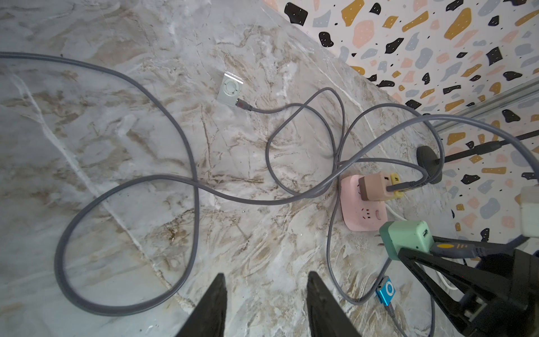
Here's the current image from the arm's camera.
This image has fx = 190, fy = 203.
Someone sharing the camera's viewpoint is told to glance toward the green charger block at (403, 234). With 12 o'clock straight ahead, should they glance nearer 3 o'clock or 9 o'clock?
[A] 3 o'clock
[B] 9 o'clock
[A] 3 o'clock
Would pulling the pink power strip to the left bring it closer to the centre of the photo?
[A] yes
[B] no
[A] yes
Is `depth(the green charger block at (403, 234)) - depth(the pink power strip)` negative or positive?
[A] negative
[B] positive
[A] negative
